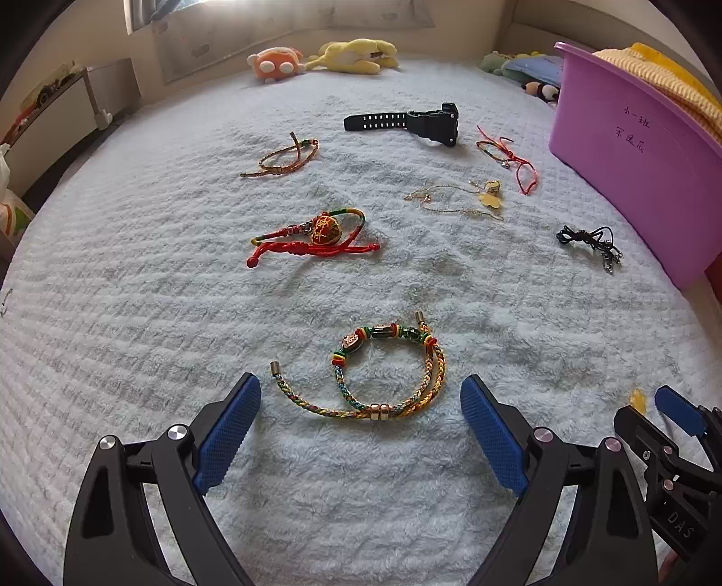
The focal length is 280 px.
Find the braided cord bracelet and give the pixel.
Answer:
[375,374]

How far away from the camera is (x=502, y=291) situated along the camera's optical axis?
0.151 metres

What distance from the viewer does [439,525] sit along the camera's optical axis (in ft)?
0.275

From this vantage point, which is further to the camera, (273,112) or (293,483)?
(273,112)

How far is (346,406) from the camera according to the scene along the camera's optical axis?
11.5cm

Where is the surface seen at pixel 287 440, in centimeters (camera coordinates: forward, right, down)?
(10.5, -3.2, 6.0)

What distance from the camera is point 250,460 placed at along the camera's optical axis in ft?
0.325

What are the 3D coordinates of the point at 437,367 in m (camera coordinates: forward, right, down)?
(0.124, 0.036, 0.031)

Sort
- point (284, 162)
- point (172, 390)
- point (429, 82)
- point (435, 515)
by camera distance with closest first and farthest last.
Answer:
point (435, 515)
point (172, 390)
point (284, 162)
point (429, 82)

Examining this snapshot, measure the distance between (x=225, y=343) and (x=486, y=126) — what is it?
42.5cm

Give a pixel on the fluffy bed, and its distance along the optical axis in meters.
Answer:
[136, 316], 0.138 meters

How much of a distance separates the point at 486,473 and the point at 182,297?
192mm

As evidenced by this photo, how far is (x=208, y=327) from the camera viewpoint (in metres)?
0.136

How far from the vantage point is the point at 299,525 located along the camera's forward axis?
8.4 cm

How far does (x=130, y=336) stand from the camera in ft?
0.427

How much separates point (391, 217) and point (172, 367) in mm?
166

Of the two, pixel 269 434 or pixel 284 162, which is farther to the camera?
pixel 284 162

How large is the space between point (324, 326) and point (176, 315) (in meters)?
0.093

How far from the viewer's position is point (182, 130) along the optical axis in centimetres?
33.2
